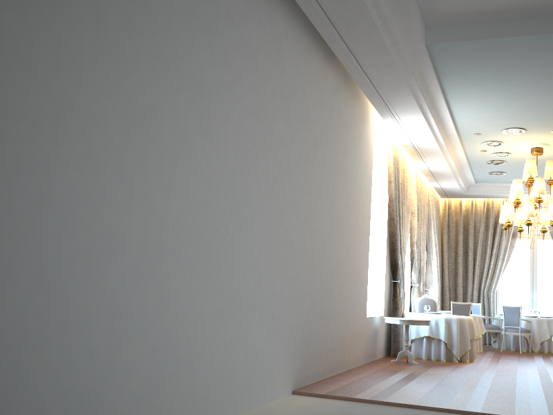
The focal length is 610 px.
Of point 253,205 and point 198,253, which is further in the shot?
point 253,205

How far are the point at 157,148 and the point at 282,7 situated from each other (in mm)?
2912

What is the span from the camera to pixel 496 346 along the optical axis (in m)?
15.3

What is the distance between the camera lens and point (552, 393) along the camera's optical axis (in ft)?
25.3

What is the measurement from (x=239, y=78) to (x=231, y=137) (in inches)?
22.5

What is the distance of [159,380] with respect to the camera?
14.4 ft

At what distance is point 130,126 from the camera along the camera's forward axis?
4.05 m

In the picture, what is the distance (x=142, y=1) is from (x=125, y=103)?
0.74 metres

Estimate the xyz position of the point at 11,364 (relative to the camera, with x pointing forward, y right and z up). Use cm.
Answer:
(312, -134, -79)

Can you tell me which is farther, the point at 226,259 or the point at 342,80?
the point at 342,80

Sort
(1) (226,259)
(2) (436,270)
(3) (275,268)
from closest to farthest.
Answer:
1. (1) (226,259)
2. (3) (275,268)
3. (2) (436,270)

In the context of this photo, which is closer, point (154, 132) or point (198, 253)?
point (154, 132)

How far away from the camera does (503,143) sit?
479 inches

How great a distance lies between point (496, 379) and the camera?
29.2 feet

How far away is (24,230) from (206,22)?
2.51m

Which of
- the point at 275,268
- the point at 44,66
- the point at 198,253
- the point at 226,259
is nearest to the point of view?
the point at 44,66

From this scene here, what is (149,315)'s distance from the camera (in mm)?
4257

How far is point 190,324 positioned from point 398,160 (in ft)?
26.2

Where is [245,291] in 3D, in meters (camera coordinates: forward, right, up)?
(5.71, -0.29, -0.79)

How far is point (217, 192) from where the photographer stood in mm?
5177

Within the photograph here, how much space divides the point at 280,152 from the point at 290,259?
1.21 m

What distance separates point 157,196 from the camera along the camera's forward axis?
434cm

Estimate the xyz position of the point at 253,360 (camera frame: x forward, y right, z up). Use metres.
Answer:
(5.88, -0.22, -1.47)
